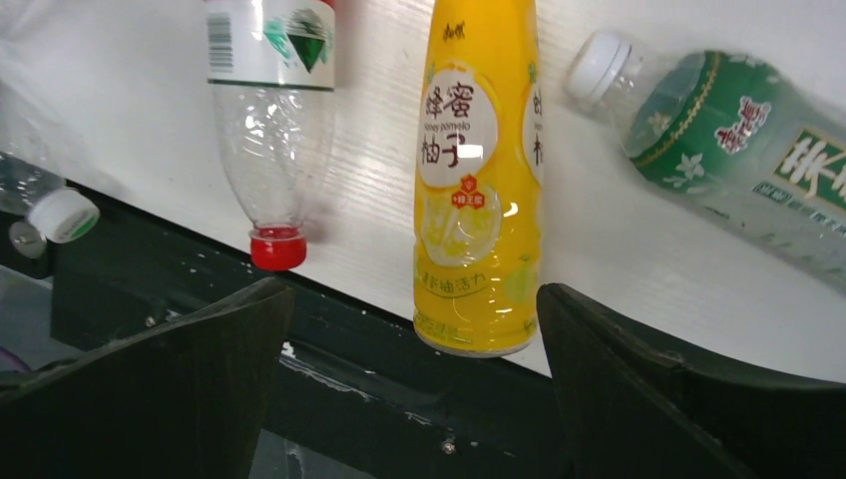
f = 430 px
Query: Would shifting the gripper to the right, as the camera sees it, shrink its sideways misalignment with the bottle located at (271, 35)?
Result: no
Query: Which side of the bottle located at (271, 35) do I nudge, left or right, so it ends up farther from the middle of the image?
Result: right
